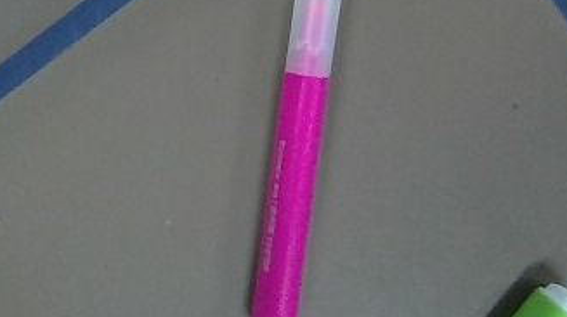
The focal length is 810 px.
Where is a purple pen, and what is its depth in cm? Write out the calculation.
Position in the image: (293, 163)
Endpoints: (271, 157), (317, 164)
Apparent size = √((317 - 271)² + (164 - 157)²) = 47 px
Physical size ≈ 1.5 cm
Depth = focal length × physical size / apparent size = 810 × 1.5 / 47 = 25.9 cm
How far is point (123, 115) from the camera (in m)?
0.264
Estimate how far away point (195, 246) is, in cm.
26.9
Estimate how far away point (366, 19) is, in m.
0.259
